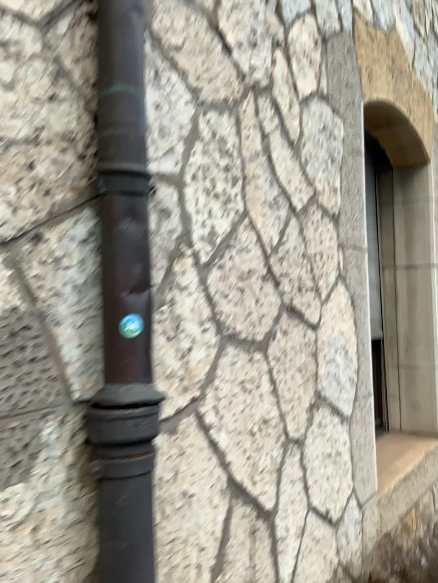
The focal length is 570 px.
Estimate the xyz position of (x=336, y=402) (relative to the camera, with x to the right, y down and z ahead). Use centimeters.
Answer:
(47, 44, 229)

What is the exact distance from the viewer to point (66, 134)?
1.12 metres

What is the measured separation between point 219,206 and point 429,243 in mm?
2565

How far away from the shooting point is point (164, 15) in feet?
4.68

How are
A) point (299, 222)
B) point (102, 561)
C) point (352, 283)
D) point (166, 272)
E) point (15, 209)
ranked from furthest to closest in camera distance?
point (352, 283)
point (299, 222)
point (166, 272)
point (102, 561)
point (15, 209)

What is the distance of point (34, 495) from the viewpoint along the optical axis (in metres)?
1.04

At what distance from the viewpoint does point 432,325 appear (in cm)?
371

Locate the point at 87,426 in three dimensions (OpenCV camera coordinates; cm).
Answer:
(-26, 26, 111)

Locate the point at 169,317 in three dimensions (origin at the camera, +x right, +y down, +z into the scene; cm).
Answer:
(-12, 6, 140)

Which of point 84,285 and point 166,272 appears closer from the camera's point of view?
point 84,285

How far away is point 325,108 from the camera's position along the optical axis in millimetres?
2348

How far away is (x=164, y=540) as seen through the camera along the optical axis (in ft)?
4.35

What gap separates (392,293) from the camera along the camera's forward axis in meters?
3.92

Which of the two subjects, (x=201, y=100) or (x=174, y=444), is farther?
(x=201, y=100)

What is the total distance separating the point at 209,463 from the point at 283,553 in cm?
54

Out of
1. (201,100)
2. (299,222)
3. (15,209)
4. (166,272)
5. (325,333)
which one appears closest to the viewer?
(15,209)

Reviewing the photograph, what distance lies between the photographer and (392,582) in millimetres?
2006

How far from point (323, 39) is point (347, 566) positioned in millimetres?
2148

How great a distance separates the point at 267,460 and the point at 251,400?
0.20 meters

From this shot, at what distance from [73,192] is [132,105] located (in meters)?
0.21

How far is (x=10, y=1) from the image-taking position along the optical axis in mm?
1015

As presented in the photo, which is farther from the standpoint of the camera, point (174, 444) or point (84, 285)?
point (174, 444)

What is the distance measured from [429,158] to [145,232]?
306 cm
